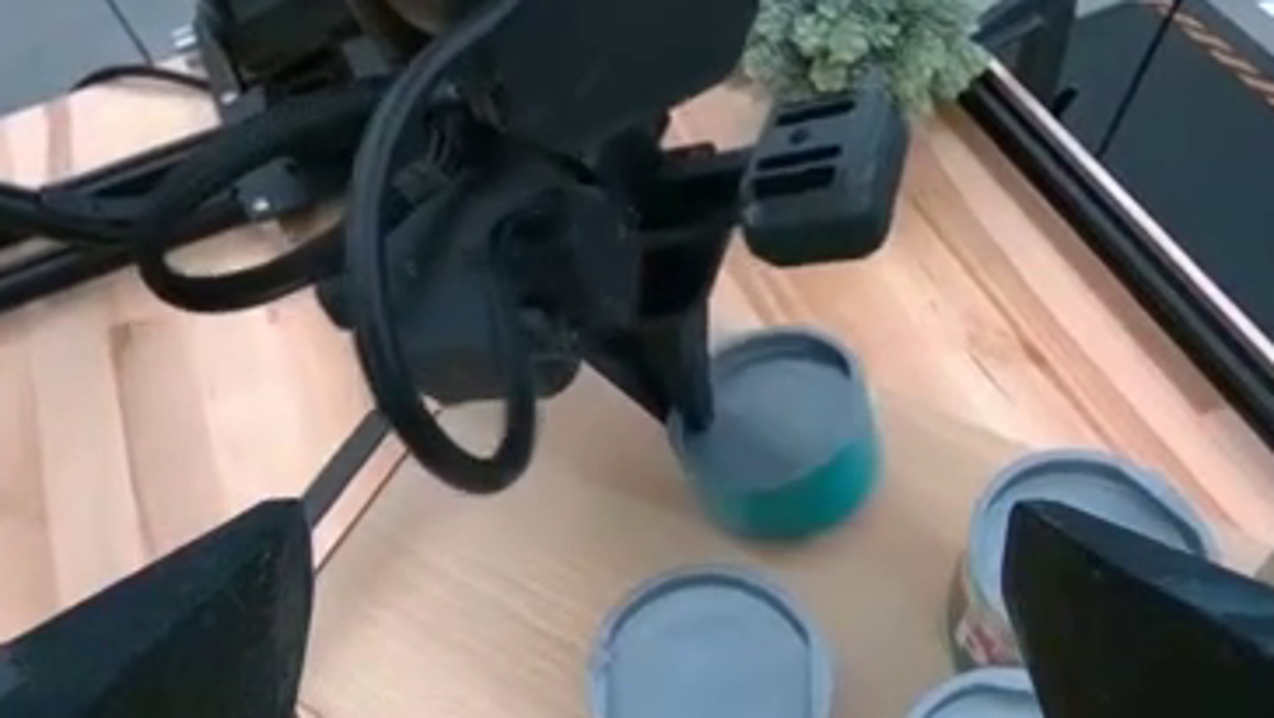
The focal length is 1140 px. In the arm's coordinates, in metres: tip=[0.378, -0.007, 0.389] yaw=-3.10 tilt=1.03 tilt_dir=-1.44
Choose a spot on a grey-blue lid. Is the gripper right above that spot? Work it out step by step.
Grey-blue lid: pixel (1104, 481)
Going straight down, the gripper lands: below the image
Gap right in the image ≈ 0.113 m
Gap up in the image ≈ 0.116 m
Image right, in the arm's axes = (cos(yaw), sin(yaw)) = (cos(-3.10), sin(-3.10)) = (-0.999, -0.042)
Image up, in the arm's axes = (-sin(yaw), cos(yaw)) = (0.042, -0.999)
Move = gap right * image right + gap up * image up = 0.113 * (-0.999, -0.042) + 0.116 * (0.042, -0.999) = (-0.108, -0.121) m
Goal = tip + move = (0.378, -0.007) + (-0.108, -0.121) = (0.270, -0.128) m
Distance to move = sqrt((-0.108)^2 + (-0.121)^2) = 0.162 m
Lined up (within 0.02 m)? 0.162 >= 0.02, so no
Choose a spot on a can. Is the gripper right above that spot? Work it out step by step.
Can: pixel (712, 667)
Going straight down, the gripper lands: below the image
Gap right in the image ≈ -0.001 m
Gap up in the image ≈ 0.070 m
Image right, in the arm's axes = (cos(yaw), sin(yaw)) = (cos(-3.10), sin(-3.10)) = (-0.999, -0.042)
Image up, in the arm's axes = (-sin(yaw), cos(yaw)) = (0.042, -0.999)
Move = gap right * image right + gap up * image up = -0.001 * (-0.999, -0.042) + 0.070 * (0.042, -0.999) = (0.004, -0.070) m
Goal = tip + move = (0.378, -0.007) + (0.004, -0.070) = (0.382, -0.077) m
Distance to move = sqrt(0.004^2 + (-0.070)^2) = 0.070 m
Lined up (within 0.02 m)? 0.070 >= 0.02, so no
